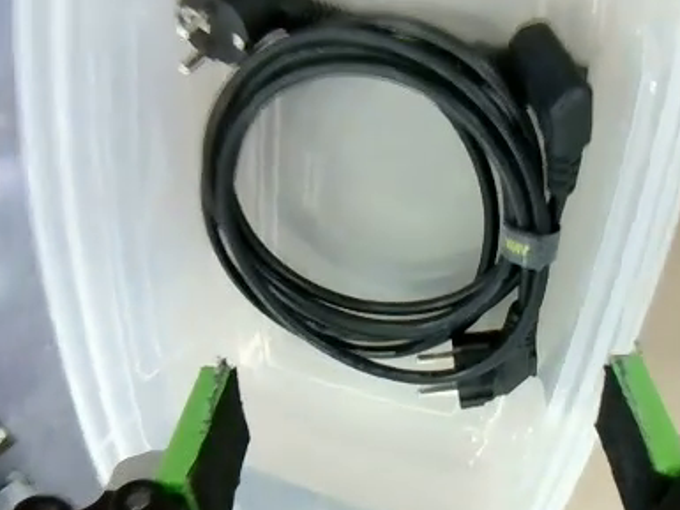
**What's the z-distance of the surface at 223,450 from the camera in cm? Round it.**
13

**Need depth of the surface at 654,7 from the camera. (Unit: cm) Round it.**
22

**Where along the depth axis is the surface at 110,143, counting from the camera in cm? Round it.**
25

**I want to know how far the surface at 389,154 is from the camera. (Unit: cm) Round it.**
28

